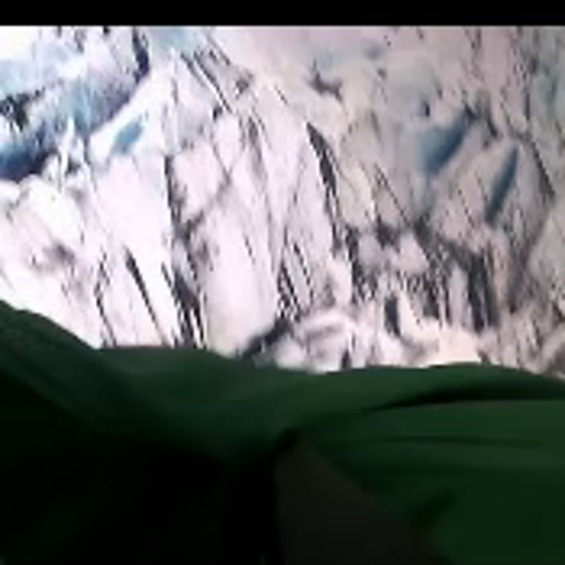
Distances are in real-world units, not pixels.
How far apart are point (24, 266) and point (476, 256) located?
0.776ft

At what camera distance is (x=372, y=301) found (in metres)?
0.359

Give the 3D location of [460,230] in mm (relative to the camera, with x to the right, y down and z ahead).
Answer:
(90, -26, 400)

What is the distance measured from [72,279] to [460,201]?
8.42 inches

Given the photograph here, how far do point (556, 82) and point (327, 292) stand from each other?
0.220m

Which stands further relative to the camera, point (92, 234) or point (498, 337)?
point (498, 337)

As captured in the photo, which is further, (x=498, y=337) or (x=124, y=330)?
(x=498, y=337)

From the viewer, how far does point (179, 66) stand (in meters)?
0.310

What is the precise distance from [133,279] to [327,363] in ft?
0.325

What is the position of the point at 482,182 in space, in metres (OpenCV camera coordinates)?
(0.104, -0.052, 0.415)

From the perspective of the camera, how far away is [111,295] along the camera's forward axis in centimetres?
28.0

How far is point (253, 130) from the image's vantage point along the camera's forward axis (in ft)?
1.077

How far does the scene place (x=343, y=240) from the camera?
1.155ft

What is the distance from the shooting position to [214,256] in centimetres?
30.9

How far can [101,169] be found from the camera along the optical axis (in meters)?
0.284

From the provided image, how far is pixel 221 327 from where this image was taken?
308mm

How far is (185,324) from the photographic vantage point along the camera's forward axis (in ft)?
0.979

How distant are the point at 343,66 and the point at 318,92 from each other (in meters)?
0.023

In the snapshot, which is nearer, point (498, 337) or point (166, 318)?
point (166, 318)

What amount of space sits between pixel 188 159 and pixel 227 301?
0.192ft

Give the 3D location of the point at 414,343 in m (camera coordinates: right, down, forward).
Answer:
(0.063, 0.029, 0.373)
